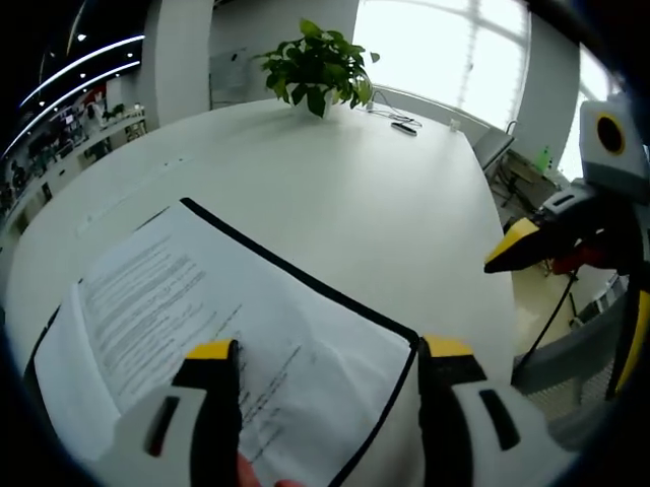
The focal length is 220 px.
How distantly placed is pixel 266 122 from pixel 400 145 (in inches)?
16.03

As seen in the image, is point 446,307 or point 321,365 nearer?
point 321,365

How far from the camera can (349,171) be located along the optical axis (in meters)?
0.34

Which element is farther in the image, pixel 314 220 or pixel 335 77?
pixel 335 77

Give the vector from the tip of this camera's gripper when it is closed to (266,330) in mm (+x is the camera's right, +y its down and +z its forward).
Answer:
(-44, -1, 16)

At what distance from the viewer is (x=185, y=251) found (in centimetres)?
17.3

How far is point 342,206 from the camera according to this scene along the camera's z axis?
0.26 m

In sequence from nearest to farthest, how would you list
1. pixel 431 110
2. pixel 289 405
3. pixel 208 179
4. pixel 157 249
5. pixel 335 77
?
pixel 289 405, pixel 157 249, pixel 208 179, pixel 335 77, pixel 431 110

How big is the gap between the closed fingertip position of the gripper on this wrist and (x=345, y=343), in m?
0.02

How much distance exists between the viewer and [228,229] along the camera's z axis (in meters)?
0.21

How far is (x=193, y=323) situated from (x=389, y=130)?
758 mm

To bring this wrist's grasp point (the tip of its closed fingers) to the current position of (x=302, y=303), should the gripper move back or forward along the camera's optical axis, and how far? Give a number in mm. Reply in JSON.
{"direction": "forward", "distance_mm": 32}

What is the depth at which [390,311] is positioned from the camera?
0.16 m

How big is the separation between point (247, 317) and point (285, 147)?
0.36m

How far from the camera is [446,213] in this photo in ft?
0.94

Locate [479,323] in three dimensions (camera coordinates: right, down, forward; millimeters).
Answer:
(147, 76, 158)

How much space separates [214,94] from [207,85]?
646 millimetres

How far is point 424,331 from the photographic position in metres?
0.15

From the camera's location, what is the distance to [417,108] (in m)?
1.65

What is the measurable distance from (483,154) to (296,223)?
2.802 ft

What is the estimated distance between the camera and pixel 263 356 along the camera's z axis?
0.12m

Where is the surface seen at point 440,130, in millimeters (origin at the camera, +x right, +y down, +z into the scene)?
(630, -637, 954)

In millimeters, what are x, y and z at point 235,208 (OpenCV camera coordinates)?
(-111, -43, 239)

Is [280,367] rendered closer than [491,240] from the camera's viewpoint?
Yes

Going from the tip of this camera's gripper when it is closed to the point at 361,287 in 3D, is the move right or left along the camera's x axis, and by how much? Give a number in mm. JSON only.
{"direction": "right", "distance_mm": 25}

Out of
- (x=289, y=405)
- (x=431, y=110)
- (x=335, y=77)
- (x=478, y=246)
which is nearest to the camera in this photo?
(x=289, y=405)

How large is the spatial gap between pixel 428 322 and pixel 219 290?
0.17m
